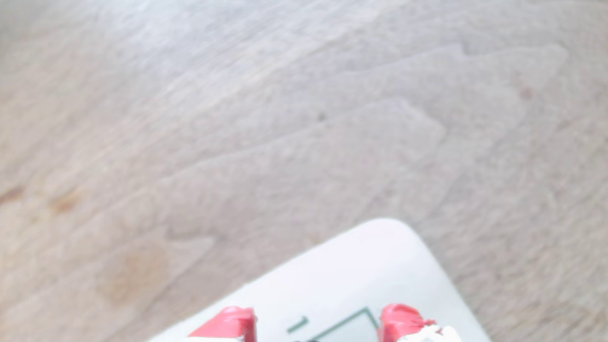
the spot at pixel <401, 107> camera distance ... 18.3cm
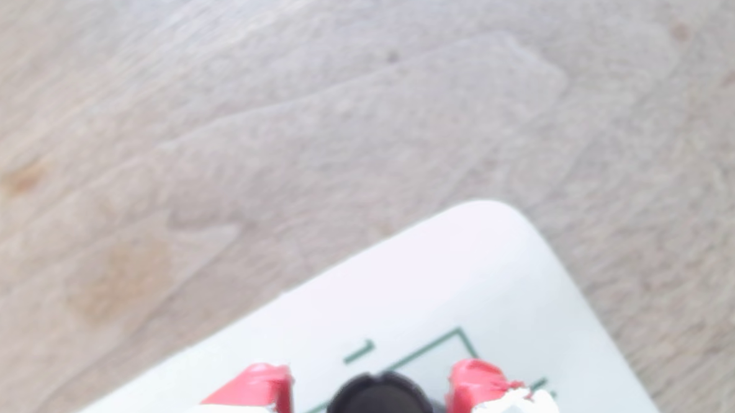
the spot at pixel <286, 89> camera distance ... 17.7cm
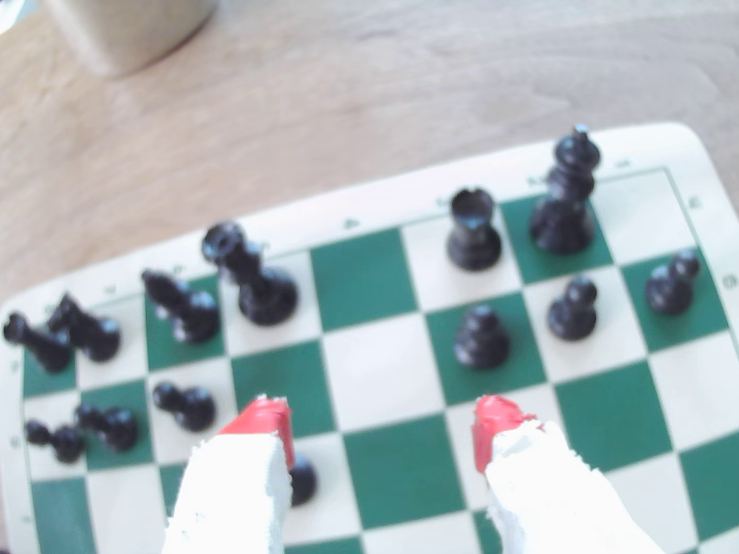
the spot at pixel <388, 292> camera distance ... 23.3cm
